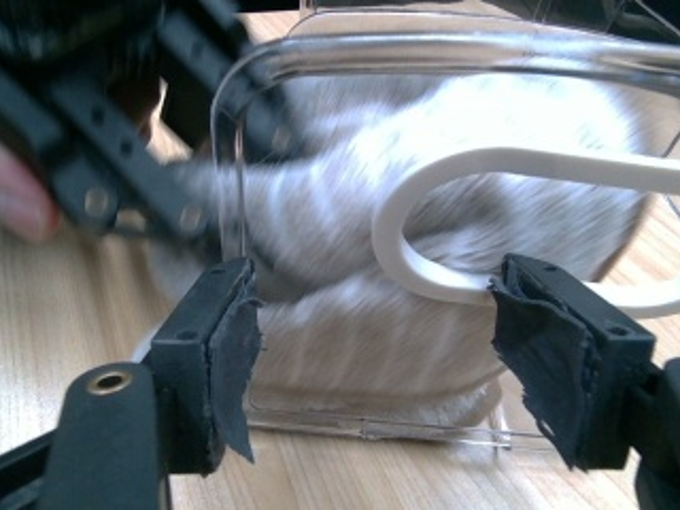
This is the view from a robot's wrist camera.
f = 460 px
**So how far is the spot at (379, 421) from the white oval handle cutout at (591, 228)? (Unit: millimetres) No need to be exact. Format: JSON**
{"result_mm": 115}

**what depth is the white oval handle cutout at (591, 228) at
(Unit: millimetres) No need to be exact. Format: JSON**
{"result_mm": 98}

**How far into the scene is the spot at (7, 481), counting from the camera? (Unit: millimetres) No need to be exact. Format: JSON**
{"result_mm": 57}

